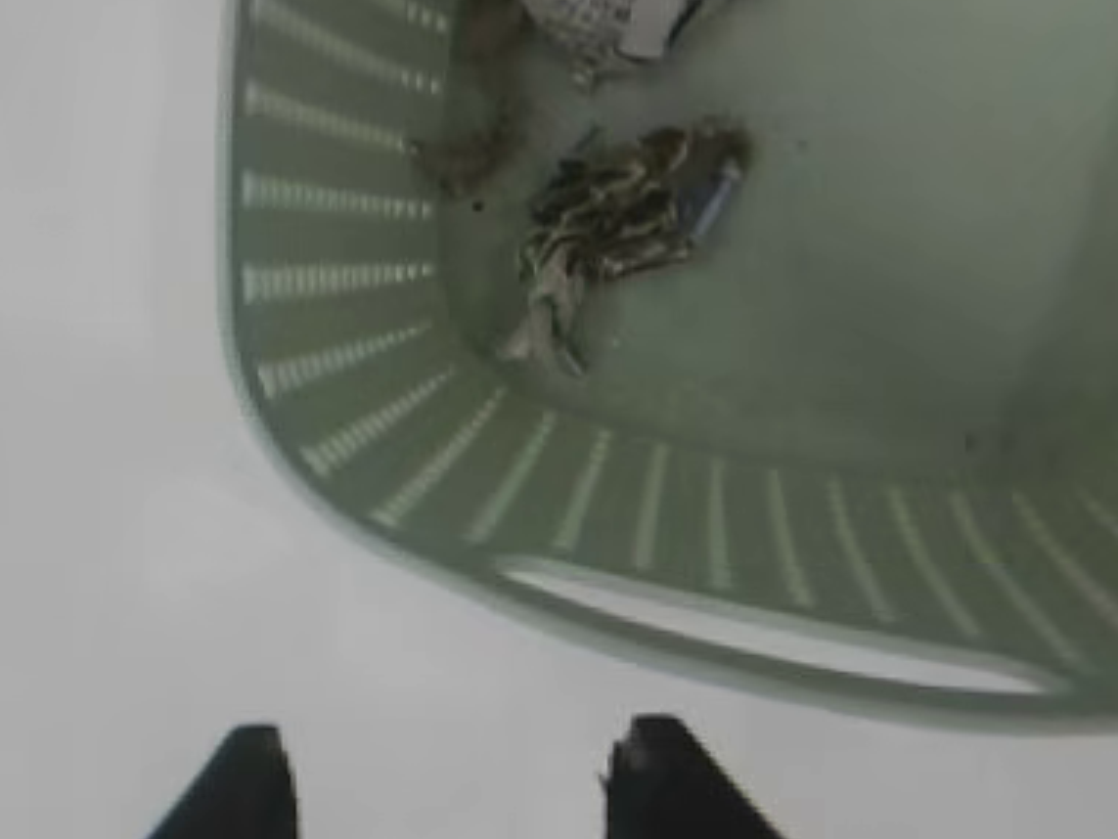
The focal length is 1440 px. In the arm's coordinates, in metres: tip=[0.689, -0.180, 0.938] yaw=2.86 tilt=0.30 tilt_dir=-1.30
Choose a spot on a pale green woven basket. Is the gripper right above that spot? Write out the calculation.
Pale green woven basket: at (1007, 406)
Where the gripper would land: (522, 547)
Offset right in the picture ≈ 0.076 m
Offset up in the picture ≈ 0.013 m
Picture right, in the arm's axes = (cos(yaw), sin(yaw)) = (cos(2.86), sin(2.86)) = (-0.961, 0.278)
Picture up, in the arm's axes = (-sin(yaw), cos(yaw)) = (-0.278, -0.961)
Move = offset right × picture right + offset up × picture up = 0.076 × (-0.961, 0.278) + 0.013 × (-0.278, -0.961) = (-0.077, 0.009) m
Target = tip + move = (0.689, -0.180) + (-0.077, 0.009) = (0.612, -0.171) m
Distance to move = √((-0.077)² + 0.009²) = 0.078 m
Lined up (within 0.02 m)? 0.078 ≥ 0.02, so no
